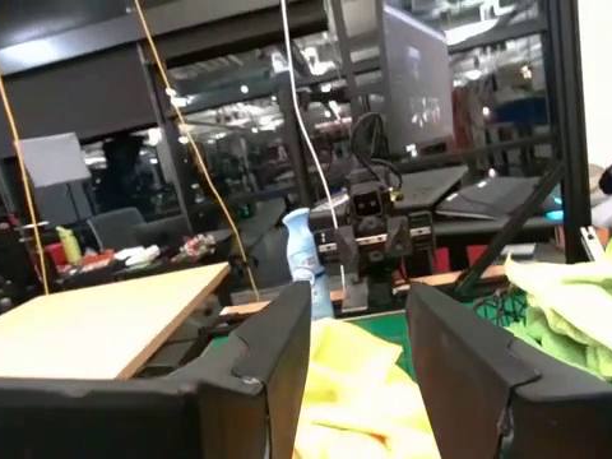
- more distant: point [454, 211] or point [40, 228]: point [40, 228]
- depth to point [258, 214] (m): 3.5
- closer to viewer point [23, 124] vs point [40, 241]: point [40, 241]
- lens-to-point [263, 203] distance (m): 3.5
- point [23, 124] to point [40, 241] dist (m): 1.8
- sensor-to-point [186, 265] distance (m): 2.1
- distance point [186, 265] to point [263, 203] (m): 1.5
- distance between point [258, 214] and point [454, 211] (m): 2.6
